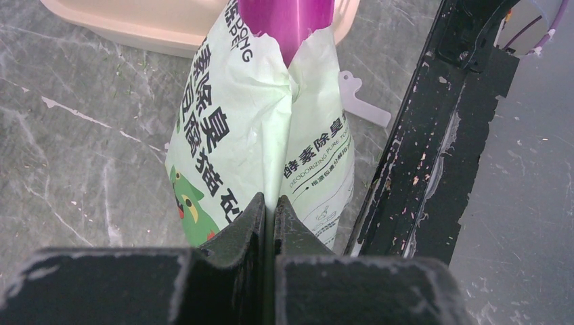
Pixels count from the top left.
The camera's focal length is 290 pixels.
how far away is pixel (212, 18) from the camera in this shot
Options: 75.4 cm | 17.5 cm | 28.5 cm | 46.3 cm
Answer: 28.5 cm
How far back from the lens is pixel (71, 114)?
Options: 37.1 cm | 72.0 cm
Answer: 37.1 cm
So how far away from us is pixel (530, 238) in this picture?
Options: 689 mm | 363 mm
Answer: 363 mm
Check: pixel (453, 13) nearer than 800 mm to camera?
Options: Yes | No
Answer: Yes
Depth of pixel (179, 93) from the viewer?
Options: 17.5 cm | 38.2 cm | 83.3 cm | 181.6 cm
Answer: 38.2 cm
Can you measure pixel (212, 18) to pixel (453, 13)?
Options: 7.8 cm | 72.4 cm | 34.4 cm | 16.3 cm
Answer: 34.4 cm
